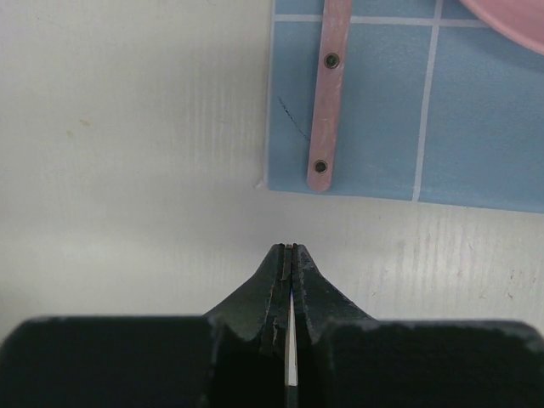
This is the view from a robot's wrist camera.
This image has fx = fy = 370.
Point (340, 389) nearer to the lens than point (64, 257)? Answer yes or no.
Answer:
Yes
Is point (436, 294) out past 40 cm from the camera? Answer yes or no.
Answer:
No
What depth would a depth sensor at the camera report for point (65, 275), in centimetres?
Answer:
21.8 cm
Report the depth value at point (439, 200). Give it in centimetres.
Answer:
17.1 cm
In this image, is point (416, 240) over 40 cm away from the camera? Answer yes or no.
Answer:
No
please estimate depth for point (405, 127)
Give it in centimetres.
Answer:
16.5 cm
